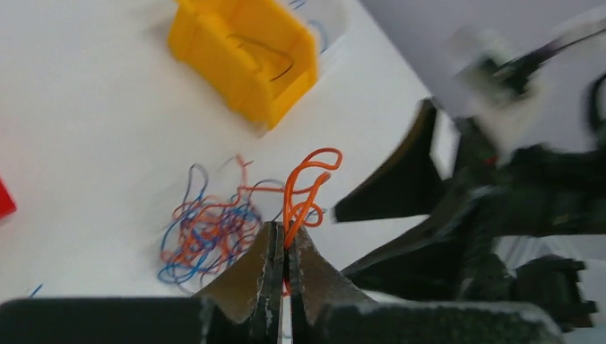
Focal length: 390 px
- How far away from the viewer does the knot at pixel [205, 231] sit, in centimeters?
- 40.7 cm
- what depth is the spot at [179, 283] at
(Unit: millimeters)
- 372 mm
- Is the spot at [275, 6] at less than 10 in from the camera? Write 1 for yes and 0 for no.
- 0
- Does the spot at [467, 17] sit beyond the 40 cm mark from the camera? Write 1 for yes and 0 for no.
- 1
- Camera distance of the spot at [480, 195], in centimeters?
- 20.4 cm
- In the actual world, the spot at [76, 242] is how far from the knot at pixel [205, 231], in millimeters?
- 121 mm
